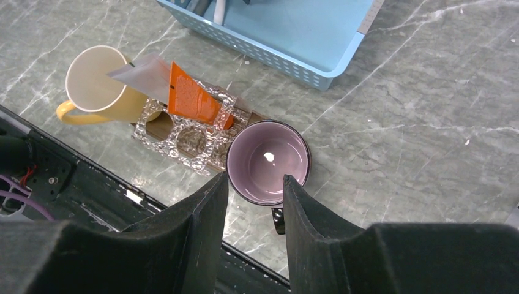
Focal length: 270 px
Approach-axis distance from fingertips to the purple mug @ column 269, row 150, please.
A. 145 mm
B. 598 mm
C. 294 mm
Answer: A
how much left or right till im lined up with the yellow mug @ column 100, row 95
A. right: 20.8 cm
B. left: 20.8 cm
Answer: B
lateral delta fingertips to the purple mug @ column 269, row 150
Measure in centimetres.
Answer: Right: 1.2 cm
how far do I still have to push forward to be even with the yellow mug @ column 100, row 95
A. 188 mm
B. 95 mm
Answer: A
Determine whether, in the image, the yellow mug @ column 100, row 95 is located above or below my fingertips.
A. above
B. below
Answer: A
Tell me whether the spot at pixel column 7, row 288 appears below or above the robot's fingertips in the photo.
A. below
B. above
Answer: A
